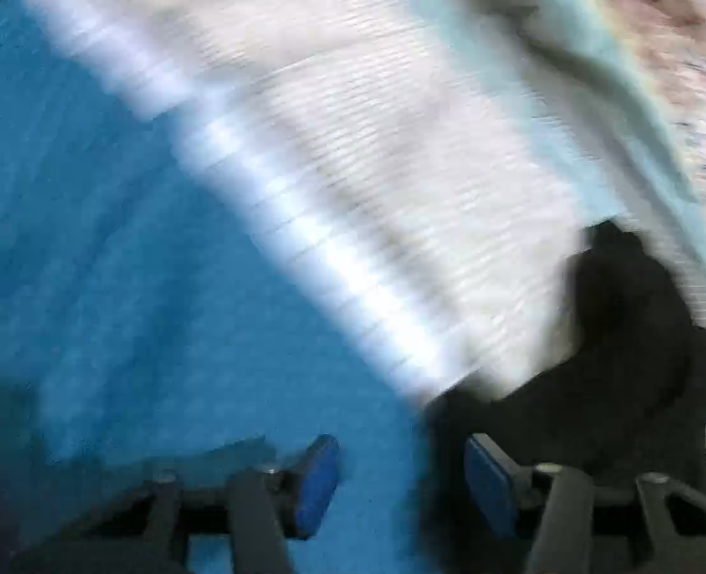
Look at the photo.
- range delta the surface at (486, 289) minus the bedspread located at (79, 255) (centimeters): 12.6
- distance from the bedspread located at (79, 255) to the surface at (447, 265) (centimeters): 19.9
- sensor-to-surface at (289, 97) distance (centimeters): 27.1
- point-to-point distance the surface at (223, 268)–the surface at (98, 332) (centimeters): 6.0
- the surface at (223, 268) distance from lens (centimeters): 20.0
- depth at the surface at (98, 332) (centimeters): 16.8
